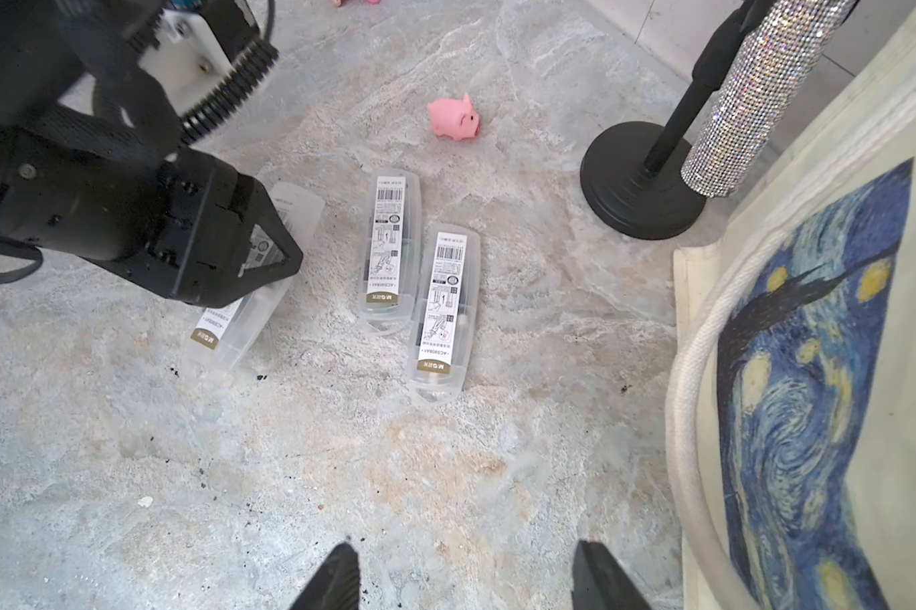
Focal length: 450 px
Side offset from my fingertips to the canvas bag @ (899, 409) in mm? Reply in plain English.
About 134 mm right, I think.
I want to know how far the canvas bag @ (899, 409) is from the camera. I need it in mm. Reply in plain English.
Approximately 140 mm.
